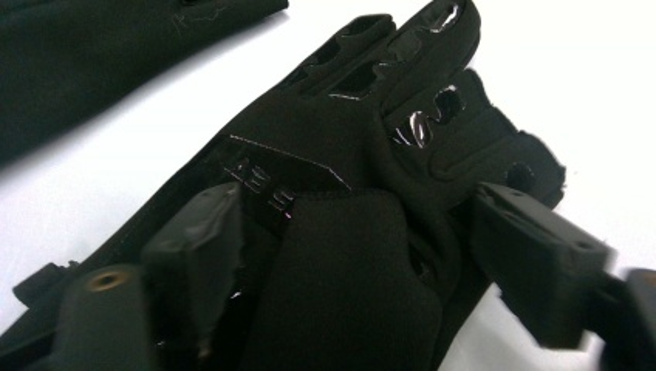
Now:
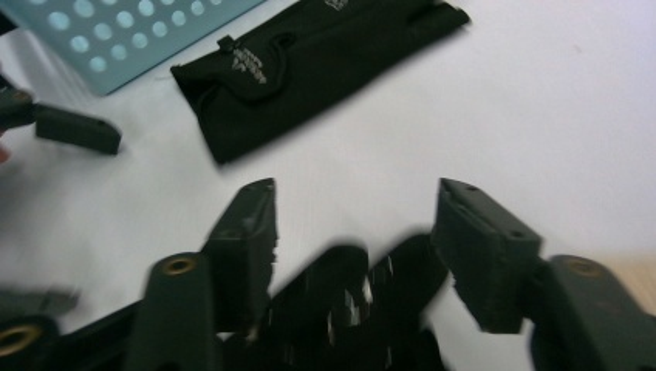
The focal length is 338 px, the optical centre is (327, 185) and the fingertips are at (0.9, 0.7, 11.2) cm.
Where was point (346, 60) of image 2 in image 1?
[70, 64]
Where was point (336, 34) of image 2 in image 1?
[55, 15]
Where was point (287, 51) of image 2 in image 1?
out of view
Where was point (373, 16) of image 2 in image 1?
out of view
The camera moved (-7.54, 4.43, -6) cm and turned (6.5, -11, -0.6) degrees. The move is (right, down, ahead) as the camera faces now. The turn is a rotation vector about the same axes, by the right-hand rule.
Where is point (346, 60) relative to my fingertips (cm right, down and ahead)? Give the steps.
Same point in image 1: (70, 64)
Lens distortion: small
With the camera's turn undone = (70, 64) rotated by (-6.5, 11, 0.6) degrees = (167, 115)
Parallax in x = 167 − 346 = -179 px
Pixels from centre = 167 − 327 = -160 px
Depth = (focal length × move right − pixels from centre × move ahead) ÷ parallax = (338 × (-7.54) − (-160) × (-6)) ÷ (-179) = (-2548.52 − 960) ÷ (-179) = -3508.52 ÷ (-179) = 19.6 cm
Right of the camera = (x − centre x) × depth ÷ focal length = (346 − 327) × 19.6 ÷ 338 = 1.1 cm
Down from the camera = (y − centre y) × depth ÷ focal length = (60 − 185) × 19.6 ÷ 338 = -7.2 cm
From the fingertips = (right, down, depth) − fingertips = (1.1, -7.2, 19.6) − (0.9, 0.7, 11.2) = (0.2, -7.9, 8.4) cm
Is that point where the fingertips would close? no
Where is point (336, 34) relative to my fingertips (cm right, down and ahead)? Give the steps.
Same point in image 1: (55, 15)
Lens distortion: small
With the camera's turn undone = (55, 15) rotated by (-6.5, 11, 0.6) degrees = (159, 75)
Parallax in x = 159 − 336 = -177 px
Pixels from centre = 159 − 327 = -168 px
Depth = (focal length × move right − pixels from centre × move ahead) ÷ parallax = (338 × (-7.54) − (-168) × (-6)) ÷ (-177) = (-2548.52 − 1008) ÷ (-177) = -3556.52 ÷ (-177) = 20.1 cm
Right of the camera = (x − centre x) × depth ÷ focal length = (336 − 327) × 20.1 ÷ 338 = 0.5 cm
Down from the camera = (y − centre y) × depth ÷ focal length = (34 − 185) × 20.1 ÷ 338 = -9.0 cm
From the fingertips = (right, down, depth) − fingertips = (0.5, -9.0, 20.1) − (0.9, 0.7, 11.2) = (-0.4, -9.7, 8.9) cm
Is that point where the fingertips would close? no
